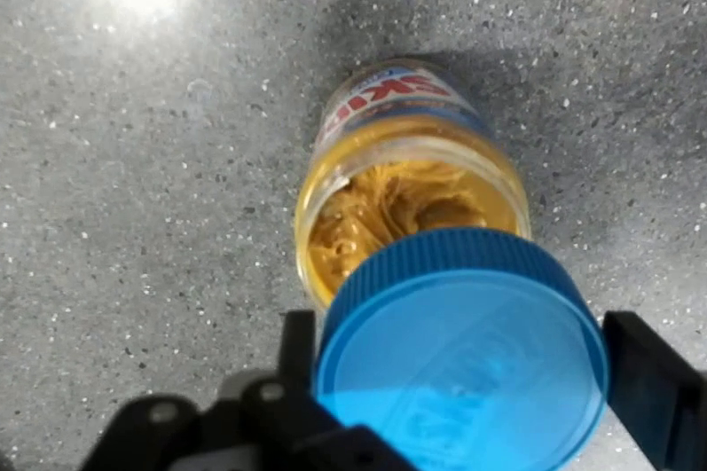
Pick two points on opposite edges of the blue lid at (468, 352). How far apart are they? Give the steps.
Physical size: about 7.3 cm
Opposite edges: (350, 276), (591, 432)
Size in the image = sqrt((591 - 350)^2 + (432 - 276)^2) = 287 px
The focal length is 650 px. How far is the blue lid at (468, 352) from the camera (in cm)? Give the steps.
Distance = focal length * physical size / size in the image = 650 * 7.3 / 287 = 16.5 cm
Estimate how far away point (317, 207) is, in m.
0.203
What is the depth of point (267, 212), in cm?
31.9
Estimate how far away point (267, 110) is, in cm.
29.7
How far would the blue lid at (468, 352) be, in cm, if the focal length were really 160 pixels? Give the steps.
Distance = focal length * physical size / size in the image = 160 * 7.3 / 287 = 4.1 cm
